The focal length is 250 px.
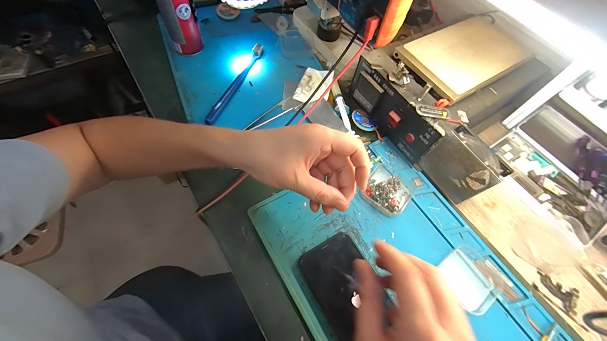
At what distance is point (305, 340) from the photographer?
273 millimetres

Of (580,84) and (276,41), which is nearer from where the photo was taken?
(580,84)

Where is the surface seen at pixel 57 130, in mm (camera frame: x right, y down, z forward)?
(-278, -45, 287)

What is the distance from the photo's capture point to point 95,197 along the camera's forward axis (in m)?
1.05

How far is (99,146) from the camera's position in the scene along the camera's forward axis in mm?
295

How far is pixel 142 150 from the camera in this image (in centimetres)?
28.5

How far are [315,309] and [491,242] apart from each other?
256 millimetres

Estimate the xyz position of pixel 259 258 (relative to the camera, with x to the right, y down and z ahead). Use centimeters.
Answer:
(-5.3, 10.6, 30.7)

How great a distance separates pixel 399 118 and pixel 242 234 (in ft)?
0.87

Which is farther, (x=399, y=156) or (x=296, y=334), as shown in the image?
(x=399, y=156)

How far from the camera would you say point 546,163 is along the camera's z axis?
0.41 meters

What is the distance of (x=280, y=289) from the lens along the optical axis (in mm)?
293

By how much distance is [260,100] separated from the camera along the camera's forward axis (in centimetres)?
42.8

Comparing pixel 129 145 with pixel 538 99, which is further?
pixel 538 99

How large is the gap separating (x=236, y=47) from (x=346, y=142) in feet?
1.19

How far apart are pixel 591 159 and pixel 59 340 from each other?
0.72 m

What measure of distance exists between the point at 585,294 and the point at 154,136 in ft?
1.82

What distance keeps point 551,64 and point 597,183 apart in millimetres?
191

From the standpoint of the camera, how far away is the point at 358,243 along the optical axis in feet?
1.07

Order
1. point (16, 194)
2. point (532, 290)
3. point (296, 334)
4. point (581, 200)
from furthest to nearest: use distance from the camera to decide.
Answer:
point (581, 200)
point (532, 290)
point (296, 334)
point (16, 194)

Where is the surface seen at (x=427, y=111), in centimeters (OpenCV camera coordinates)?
(15.9, -7.6, 32.5)

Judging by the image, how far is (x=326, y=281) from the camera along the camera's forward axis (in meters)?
0.30

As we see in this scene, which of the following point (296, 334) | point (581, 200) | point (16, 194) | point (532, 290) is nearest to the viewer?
point (16, 194)
